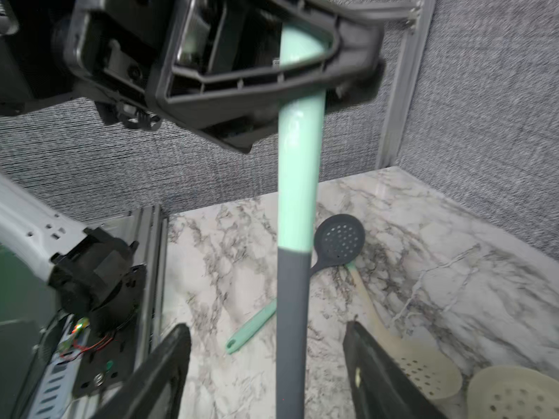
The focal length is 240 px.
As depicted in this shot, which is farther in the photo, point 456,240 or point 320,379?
point 456,240

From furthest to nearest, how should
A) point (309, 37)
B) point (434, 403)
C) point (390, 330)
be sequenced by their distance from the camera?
1. point (390, 330)
2. point (434, 403)
3. point (309, 37)

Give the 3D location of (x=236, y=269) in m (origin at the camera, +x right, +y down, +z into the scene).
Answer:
(-0.089, 0.111, 0.478)

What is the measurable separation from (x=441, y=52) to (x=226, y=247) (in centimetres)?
71.1

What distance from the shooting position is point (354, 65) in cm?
8.0

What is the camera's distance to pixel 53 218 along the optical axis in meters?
0.299

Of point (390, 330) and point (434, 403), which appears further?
point (390, 330)

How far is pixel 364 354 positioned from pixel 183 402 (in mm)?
329

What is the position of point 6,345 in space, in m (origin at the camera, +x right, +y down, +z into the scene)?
(-0.433, 0.202, 0.360)

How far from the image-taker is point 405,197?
26.00 inches

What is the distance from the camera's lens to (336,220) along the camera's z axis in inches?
20.52

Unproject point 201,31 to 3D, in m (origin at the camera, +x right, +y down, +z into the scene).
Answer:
(-0.032, -0.068, 0.093)

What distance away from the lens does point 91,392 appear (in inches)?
12.12

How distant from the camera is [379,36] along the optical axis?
0.079m

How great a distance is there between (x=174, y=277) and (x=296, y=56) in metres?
0.467

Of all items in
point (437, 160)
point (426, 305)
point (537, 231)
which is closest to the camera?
point (426, 305)

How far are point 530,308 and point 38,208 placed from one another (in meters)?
0.738

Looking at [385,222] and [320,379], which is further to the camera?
[385,222]

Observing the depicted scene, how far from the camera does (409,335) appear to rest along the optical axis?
1.225 feet

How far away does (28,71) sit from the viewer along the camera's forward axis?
138mm

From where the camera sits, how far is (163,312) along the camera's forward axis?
40.3 cm

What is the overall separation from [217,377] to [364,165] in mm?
742

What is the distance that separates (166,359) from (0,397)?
0.456m
